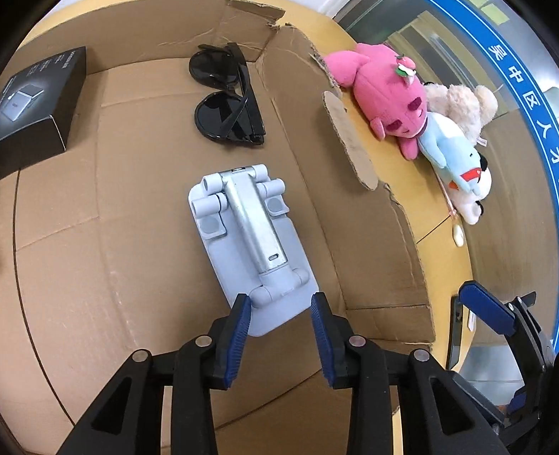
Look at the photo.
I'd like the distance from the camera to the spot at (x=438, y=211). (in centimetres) approximately 37.1 centimetres
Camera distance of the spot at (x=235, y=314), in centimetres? approximately 9.6 centimetres
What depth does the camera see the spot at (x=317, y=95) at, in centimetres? approximately 15.7 centimetres
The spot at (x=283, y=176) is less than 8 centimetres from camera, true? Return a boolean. false
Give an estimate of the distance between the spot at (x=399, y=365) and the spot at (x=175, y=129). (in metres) approximately 0.201 metres
